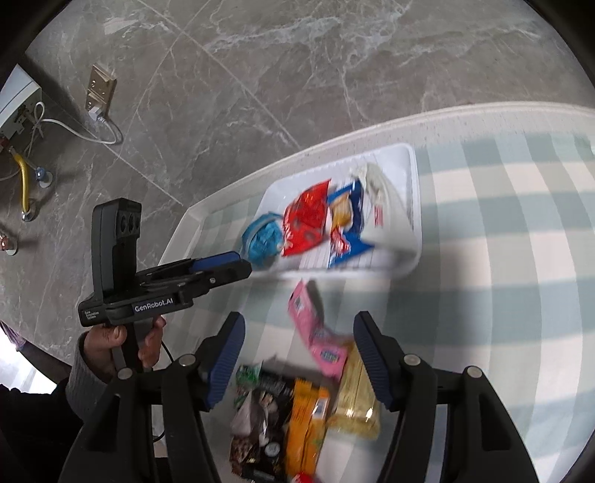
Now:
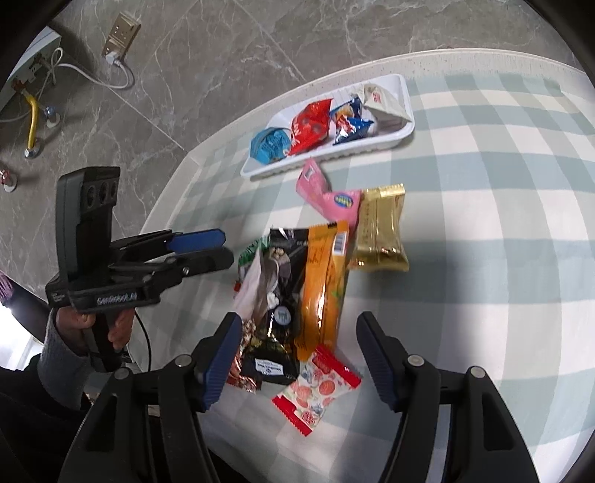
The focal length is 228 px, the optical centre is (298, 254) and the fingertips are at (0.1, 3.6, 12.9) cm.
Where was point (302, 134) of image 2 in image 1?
[294, 239]
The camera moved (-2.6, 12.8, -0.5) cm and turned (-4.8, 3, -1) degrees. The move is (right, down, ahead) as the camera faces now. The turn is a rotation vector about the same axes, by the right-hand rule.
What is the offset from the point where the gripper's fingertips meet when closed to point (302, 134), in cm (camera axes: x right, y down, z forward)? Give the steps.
In image 1: (294, 239)
Lens distortion: too large to triangulate
Depth by eye ≈ 29.4 cm
Right of the camera ≈ 0.6 cm
Down from the camera ≈ -17.3 cm
Offset = (right, down, depth) − fingertips = (0.6, -17.3, 29.4) − (0.1, 3.6, 12.9) = (0.5, -20.9, 16.5) cm
Between the fingers? no
